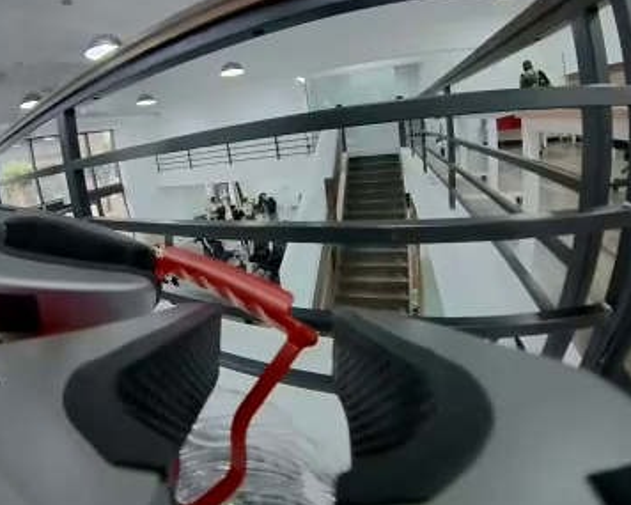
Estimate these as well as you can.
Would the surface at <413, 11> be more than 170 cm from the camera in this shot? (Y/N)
Y
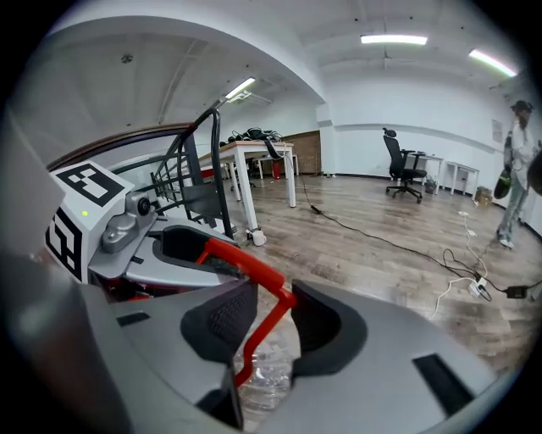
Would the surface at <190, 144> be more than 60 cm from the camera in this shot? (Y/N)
Y
